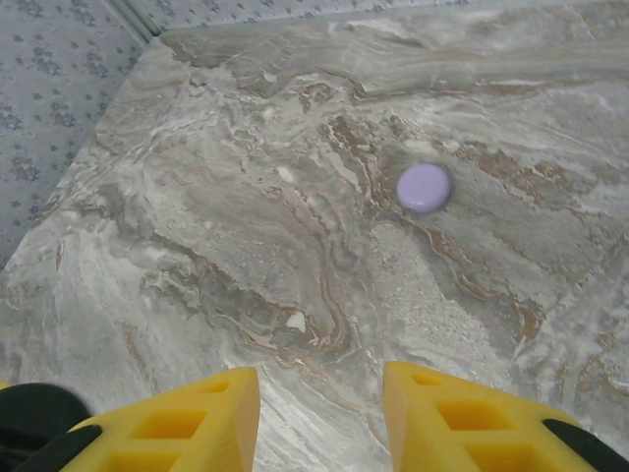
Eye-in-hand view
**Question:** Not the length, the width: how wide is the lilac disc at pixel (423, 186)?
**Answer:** It measures about 5.1 cm.

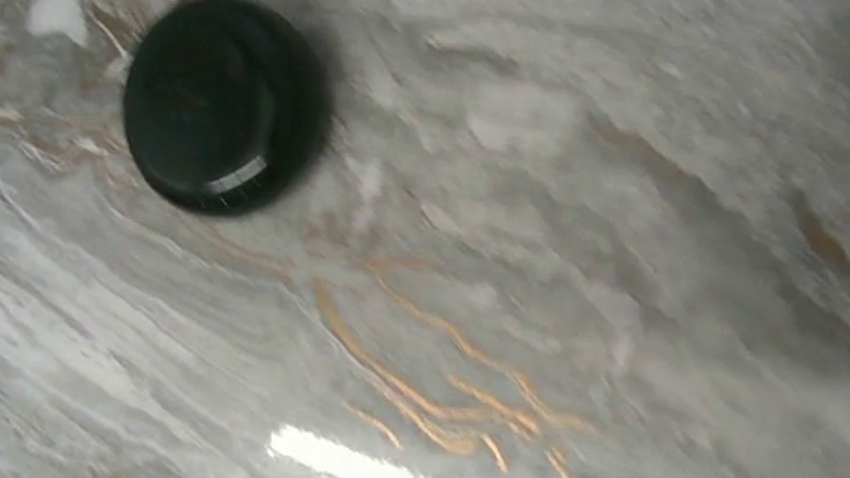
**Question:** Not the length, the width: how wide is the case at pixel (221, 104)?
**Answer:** It measures about 4.8 cm.

